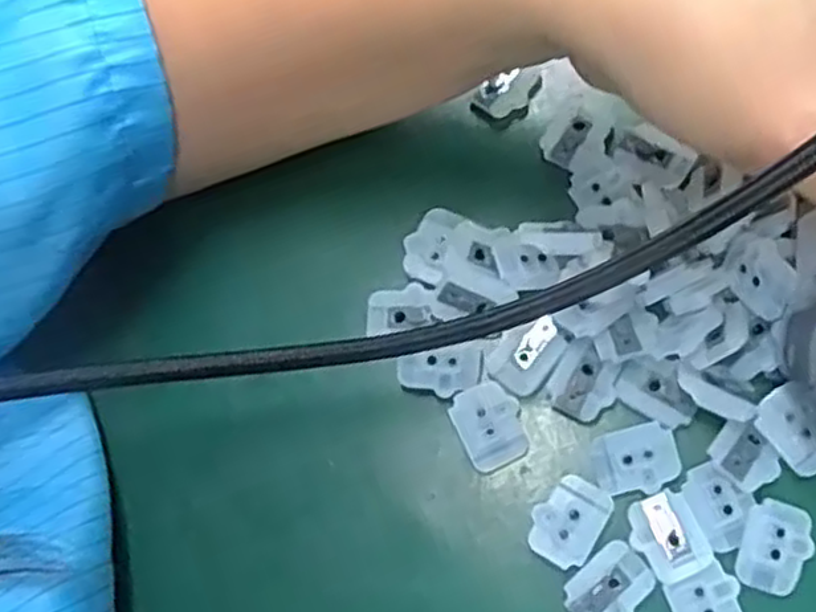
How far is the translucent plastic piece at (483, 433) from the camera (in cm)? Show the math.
Opposite edges: (473, 386), (509, 466)
True span ≈ 2.3 cm
Span in the image = sqrt((509 - 473)^2 + (466 - 386)^2) = 88 px
Focal length ≈ 890 px
Distance = focal length * true span / span in the image = 890 * 2.3 / 88 = 23.3 cm
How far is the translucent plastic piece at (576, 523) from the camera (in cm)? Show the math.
Opposite edges: (589, 482), (546, 560)
True span ≈ 2.2 cm
Span in the image = sqrt((589 - 546)^2 + (560 - 482)^2) = 89 px
Distance = focal length * true span / span in the image = 890 * 2.2 / 89 = 22.0 cm
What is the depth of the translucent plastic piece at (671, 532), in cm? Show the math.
Opposite edges: (645, 498), (690, 578)
True span ≈ 2.3 cm
Span in the image = sqrt((690 - 645)^2 + (578 - 498)^2) = 92 px
Distance = focal length * true span / span in the image = 890 * 2.3 / 92 = 22.2 cm
